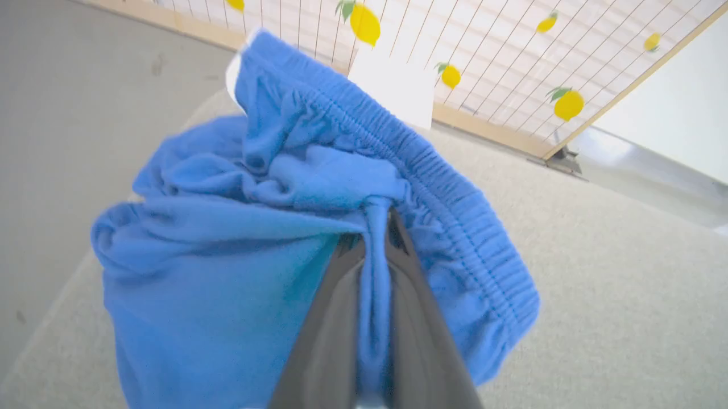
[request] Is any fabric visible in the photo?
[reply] Yes, a piece of fabric is visible in the photo.
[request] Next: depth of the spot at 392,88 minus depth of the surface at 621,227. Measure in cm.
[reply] 38.5
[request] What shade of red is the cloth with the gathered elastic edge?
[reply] The cloth with the gathered elastic edge is not red; it is blue.
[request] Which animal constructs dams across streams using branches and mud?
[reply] The beaver constructs dams across streams using branches and mud.
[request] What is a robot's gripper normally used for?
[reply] A gripper is normally used for grasping, holding and moving objects.
